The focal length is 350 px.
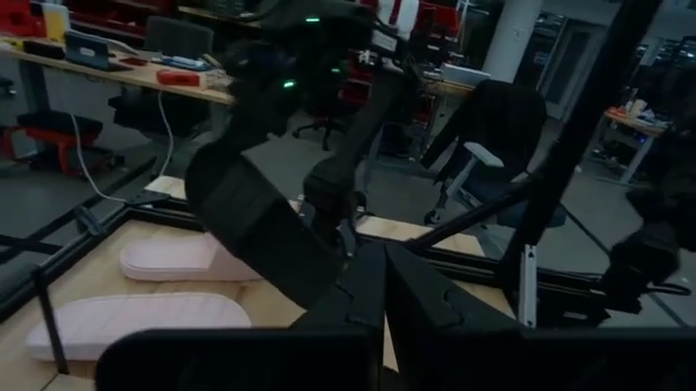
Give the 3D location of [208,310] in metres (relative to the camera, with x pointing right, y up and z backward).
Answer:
(-0.172, -0.134, -0.423)

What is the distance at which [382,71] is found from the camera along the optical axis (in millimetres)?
668

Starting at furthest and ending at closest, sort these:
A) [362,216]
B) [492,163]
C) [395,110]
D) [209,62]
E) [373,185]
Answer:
[373,185] → [209,62] → [492,163] → [362,216] → [395,110]

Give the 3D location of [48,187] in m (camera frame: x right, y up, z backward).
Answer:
(-1.903, 0.073, -2.192)

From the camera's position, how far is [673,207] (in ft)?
2.076

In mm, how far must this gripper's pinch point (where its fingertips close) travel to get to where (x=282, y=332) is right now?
77

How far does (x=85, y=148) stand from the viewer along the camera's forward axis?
239.9 centimetres

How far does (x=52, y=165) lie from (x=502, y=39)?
184.58 inches

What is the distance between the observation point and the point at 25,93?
2.285 m

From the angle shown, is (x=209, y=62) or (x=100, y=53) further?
(x=209, y=62)

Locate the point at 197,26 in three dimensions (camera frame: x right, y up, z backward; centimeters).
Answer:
(-109.5, 123.5, -249.7)

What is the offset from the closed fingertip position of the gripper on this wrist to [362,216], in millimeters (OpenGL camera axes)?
(18, -22, -701)

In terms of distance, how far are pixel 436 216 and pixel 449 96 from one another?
802 mm

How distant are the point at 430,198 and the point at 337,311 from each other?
294.4 cm

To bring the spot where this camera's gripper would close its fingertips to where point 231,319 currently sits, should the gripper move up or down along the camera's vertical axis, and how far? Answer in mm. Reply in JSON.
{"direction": "down", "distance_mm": 126}

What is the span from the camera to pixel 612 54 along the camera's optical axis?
478 mm

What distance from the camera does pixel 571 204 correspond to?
11.408ft

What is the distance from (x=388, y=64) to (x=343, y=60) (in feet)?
0.728

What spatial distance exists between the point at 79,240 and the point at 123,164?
2416mm

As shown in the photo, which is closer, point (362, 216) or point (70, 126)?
point (362, 216)

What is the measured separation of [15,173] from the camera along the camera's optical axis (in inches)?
88.80

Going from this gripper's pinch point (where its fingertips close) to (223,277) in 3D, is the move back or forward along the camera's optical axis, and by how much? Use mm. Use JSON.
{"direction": "forward", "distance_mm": 456}

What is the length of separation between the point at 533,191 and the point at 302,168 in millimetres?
2632

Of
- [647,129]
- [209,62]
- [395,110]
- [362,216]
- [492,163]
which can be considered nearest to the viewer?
[395,110]

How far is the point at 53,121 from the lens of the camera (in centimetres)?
229.7

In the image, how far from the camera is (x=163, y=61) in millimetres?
2170

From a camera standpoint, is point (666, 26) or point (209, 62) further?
point (666, 26)
